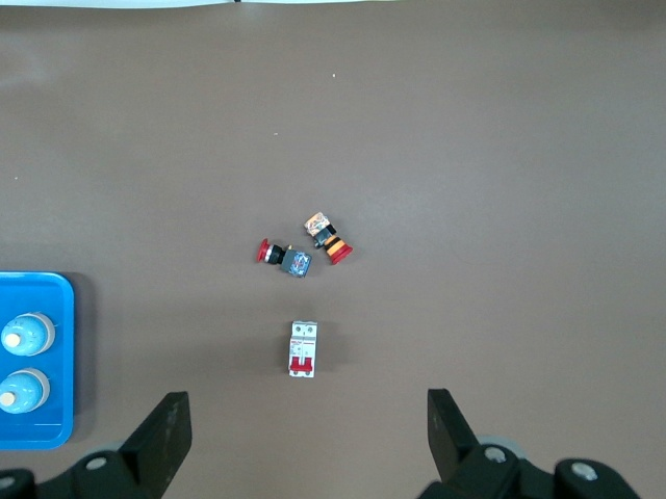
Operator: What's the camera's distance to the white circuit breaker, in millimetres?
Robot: Approximately 580 mm
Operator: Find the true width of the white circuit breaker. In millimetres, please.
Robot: Approximately 36 mm
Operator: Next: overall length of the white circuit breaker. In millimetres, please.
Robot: Approximately 77 mm
